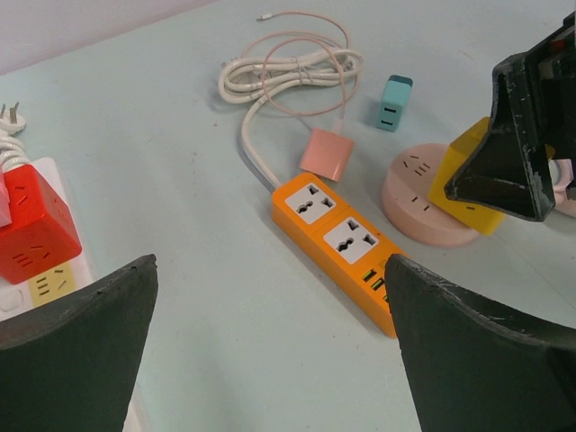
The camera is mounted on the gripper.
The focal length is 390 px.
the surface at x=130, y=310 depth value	12cm.
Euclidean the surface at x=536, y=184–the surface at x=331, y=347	18cm.
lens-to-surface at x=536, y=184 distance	24cm.
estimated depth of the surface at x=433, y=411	11cm.
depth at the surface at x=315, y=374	29cm.
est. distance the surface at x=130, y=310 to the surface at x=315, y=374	21cm.
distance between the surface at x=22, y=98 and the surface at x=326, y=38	40cm.
